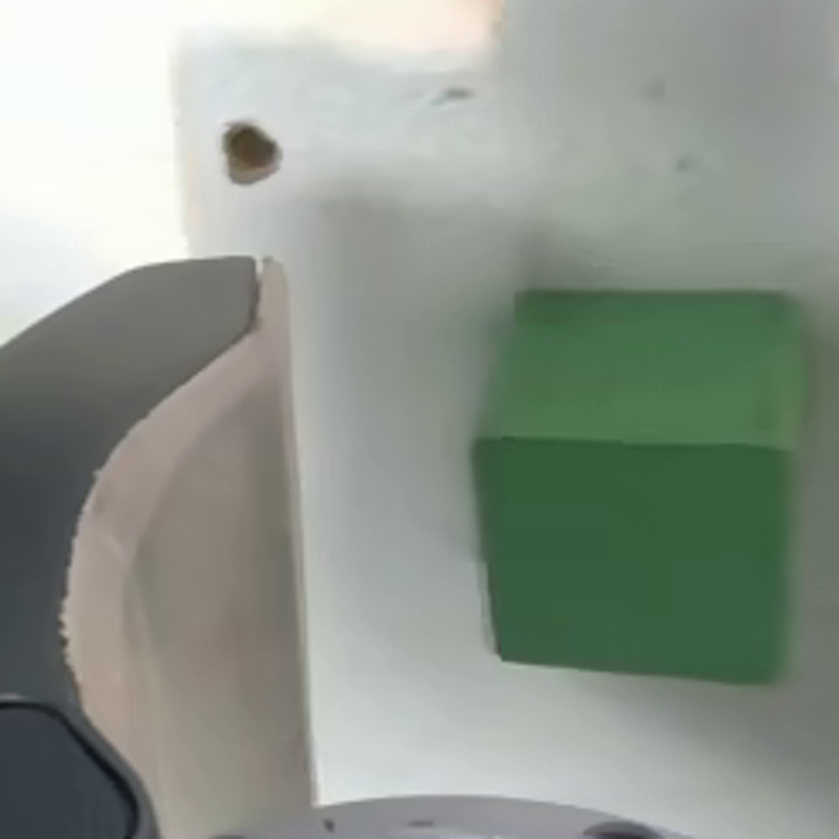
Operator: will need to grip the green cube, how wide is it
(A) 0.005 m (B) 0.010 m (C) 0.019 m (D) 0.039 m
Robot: D
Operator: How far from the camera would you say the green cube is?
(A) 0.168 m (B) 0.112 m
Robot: A
